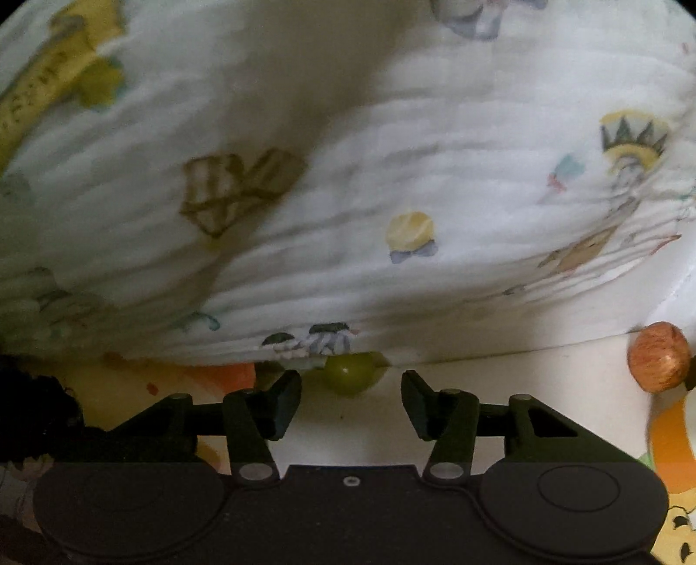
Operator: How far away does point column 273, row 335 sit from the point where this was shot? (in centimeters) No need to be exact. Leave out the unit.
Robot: 12
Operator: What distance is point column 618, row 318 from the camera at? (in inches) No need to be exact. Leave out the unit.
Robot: 8
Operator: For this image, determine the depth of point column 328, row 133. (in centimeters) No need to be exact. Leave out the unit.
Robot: 7
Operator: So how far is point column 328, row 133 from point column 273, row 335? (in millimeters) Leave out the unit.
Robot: 77
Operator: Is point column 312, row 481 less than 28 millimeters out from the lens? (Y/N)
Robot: N
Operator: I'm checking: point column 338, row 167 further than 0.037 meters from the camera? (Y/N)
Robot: Y
